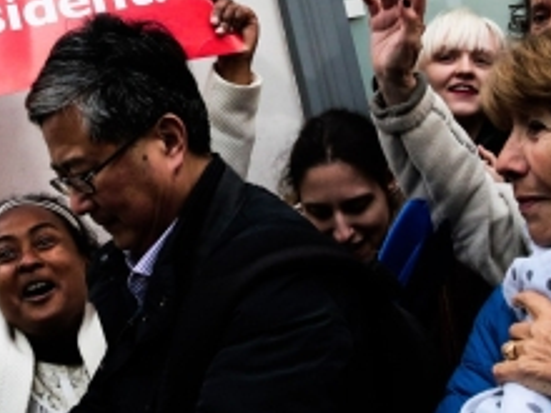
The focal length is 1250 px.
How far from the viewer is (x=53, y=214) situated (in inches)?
125

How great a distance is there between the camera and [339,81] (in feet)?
12.9

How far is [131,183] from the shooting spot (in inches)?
85.3

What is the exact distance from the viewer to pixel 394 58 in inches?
113

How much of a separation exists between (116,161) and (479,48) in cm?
177

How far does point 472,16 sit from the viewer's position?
3.76 metres

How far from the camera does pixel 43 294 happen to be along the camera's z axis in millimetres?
3087

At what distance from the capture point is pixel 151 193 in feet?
7.14

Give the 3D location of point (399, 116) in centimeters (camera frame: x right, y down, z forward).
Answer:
(28, -20, 285)

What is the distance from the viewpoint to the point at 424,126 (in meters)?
2.83

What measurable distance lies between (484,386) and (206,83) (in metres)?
1.88

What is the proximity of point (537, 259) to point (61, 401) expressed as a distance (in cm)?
142

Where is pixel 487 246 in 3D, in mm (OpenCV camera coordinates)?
(453, 83, 2795)

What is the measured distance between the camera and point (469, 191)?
110 inches

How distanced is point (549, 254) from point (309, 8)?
6.86 feet

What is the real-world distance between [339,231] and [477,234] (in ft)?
1.22

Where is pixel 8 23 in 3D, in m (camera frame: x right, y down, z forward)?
(-0.69, -0.47, 3.19)

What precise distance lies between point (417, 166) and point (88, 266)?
835 mm
